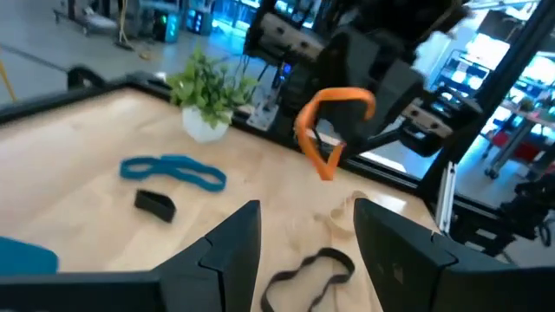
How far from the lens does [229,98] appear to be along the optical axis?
47.5 centimetres

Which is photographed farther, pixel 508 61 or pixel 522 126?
pixel 522 126

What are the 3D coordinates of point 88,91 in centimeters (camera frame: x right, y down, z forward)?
(-35.4, -12.5, 51.5)

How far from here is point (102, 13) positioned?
4.064 meters

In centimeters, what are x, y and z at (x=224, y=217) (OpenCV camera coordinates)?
(-7.4, 7.8, 37.2)

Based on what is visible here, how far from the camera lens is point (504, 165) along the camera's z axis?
12.538 ft

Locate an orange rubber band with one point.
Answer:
(323, 130)

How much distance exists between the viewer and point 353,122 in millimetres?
157

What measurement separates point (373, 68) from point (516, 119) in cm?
489.8

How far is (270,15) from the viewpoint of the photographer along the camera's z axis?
0.199 meters

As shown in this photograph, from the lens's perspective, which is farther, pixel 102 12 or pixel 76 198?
pixel 102 12

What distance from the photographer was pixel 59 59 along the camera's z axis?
2666mm

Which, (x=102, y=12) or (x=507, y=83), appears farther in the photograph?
(x=102, y=12)

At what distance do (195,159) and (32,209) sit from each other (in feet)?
0.723

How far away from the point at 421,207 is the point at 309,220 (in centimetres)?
31.3

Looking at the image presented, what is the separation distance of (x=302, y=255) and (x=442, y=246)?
312 millimetres

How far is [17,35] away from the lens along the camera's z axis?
9.205ft

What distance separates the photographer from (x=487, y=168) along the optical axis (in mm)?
3976
